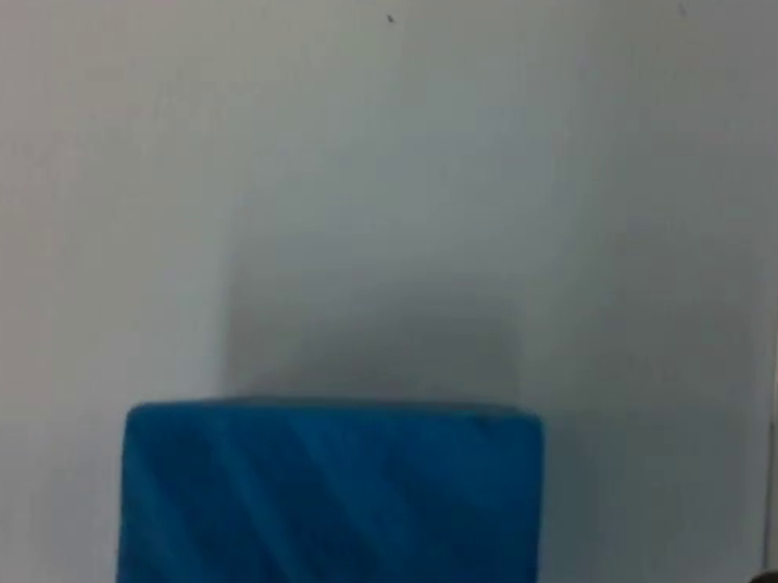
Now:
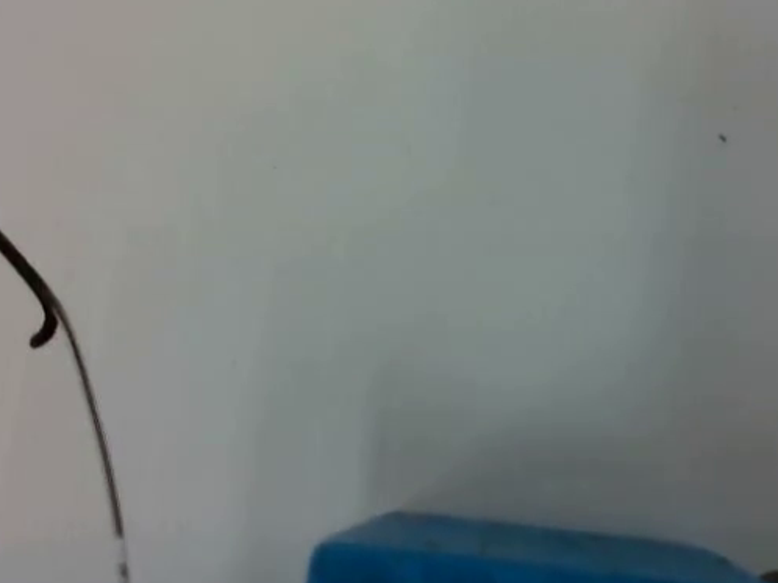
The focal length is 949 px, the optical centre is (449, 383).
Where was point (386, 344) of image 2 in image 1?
[84, 214]
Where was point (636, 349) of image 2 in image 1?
[319, 220]
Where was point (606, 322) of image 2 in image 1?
[292, 195]
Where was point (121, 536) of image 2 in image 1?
out of view
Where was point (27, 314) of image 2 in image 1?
out of view
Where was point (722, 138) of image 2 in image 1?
[397, 22]
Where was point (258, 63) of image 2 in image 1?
out of view
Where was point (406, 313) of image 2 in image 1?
[103, 184]
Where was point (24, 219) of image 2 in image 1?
out of view
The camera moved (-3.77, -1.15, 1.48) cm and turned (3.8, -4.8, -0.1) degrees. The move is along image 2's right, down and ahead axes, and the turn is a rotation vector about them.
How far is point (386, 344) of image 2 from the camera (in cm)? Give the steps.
In image 1: (84, 214)
Lens distortion: small
Corrected for the turn = (84, 214) rotated by (-3.8, 4.8, 0.1) degrees = (176, 282)
Parallax in x = 176 − 386 = -210 px
Pixels from centre = 176 − 449 = -273 px
Depth = (focal length × move right − pixels from centre × move ahead) / parallax = (949 × (-3.77) − (-273) × 1.48) / (-210) = (-3577.73 − (-404.04)) / (-210) = -3173.69 / (-210) = 15.1 cm
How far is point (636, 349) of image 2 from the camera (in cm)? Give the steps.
In image 1: (319, 220)
Lens distortion: small
Corrected for the turn = (319, 220) rotated by (-3.8, 4.8, 0.1) degrees = (400, 285)
Parallax in x = 400 − 636 = -236 px
Pixels from centre = 400 − 449 = -49 px
Depth = (focal length × move right − pixels from centre × move ahead) / parallax = (949 × (-3.77) − (-49) × 1.48) / (-236) = (-3577.73 − (-72.52)) / (-236) = -3505.21 / (-236) = 14.9 cm
